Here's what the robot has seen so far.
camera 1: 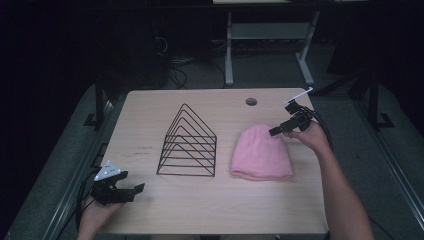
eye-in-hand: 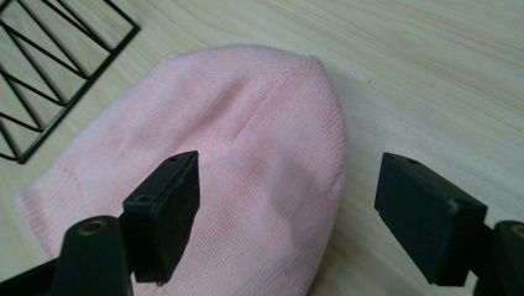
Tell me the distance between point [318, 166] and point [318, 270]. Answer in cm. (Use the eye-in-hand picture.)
6.2 cm
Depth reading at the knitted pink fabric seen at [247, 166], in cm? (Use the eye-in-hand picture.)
16.2 cm
